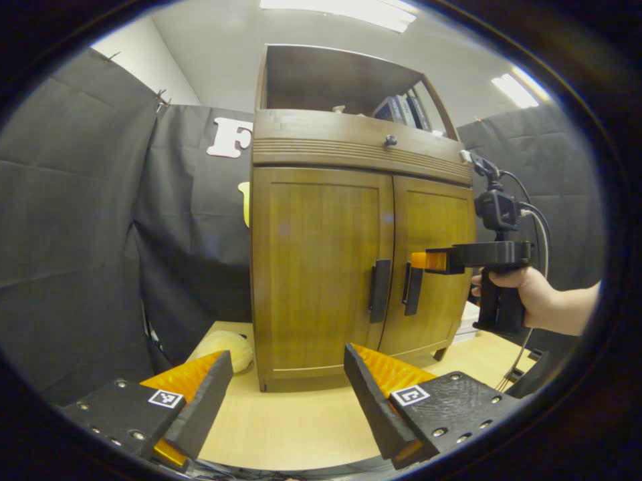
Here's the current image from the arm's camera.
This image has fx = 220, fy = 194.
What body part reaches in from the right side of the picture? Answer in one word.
Hand
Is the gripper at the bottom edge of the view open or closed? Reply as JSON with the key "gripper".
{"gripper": "open"}
What's the camera's distance to the shoe cabinet at <326, 267>? No need to be exact.
Approx. 31 cm
farther from camera: the spot at pixel <401, 282> than the spot at pixel <383, 370>? Return a boolean.
True
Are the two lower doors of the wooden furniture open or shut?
Both of the lower doors are shut.
